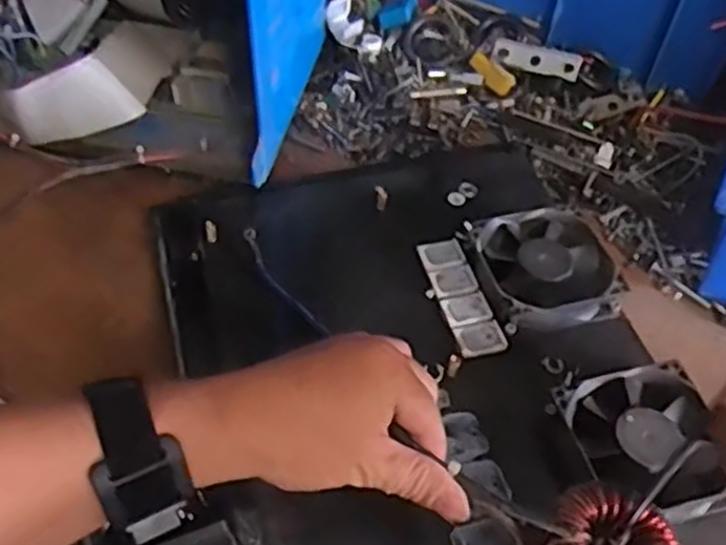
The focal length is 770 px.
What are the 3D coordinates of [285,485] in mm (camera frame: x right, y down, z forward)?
(-34, 93, 332)

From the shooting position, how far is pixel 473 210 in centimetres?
55.6

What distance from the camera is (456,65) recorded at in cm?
65.8

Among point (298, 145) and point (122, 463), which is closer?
point (122, 463)

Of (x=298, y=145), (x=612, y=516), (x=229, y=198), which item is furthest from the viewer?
(x=298, y=145)

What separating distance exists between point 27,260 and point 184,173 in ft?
0.41

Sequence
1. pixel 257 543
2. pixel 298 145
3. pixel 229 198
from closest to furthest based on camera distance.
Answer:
pixel 257 543 < pixel 229 198 < pixel 298 145

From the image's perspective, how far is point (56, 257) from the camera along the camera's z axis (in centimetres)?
52.2

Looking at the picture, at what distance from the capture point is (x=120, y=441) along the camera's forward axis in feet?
0.98

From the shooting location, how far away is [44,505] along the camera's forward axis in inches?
11.32

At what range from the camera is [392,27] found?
671 mm

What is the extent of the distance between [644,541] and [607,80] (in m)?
0.43

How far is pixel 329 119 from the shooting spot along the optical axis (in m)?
0.65

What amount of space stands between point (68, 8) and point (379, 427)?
0.43 metres

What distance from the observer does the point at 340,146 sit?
61.9cm

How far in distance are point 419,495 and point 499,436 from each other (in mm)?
108

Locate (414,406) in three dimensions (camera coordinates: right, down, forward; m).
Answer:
(0.023, 0.062, 0.355)

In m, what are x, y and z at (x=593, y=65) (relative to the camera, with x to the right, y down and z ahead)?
(0.191, -0.172, 0.657)

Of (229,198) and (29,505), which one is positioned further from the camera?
(229,198)

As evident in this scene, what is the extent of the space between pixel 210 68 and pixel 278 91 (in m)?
0.08

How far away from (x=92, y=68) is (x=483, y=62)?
0.31 m

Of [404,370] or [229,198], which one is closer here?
[404,370]

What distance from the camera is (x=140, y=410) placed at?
30.6cm
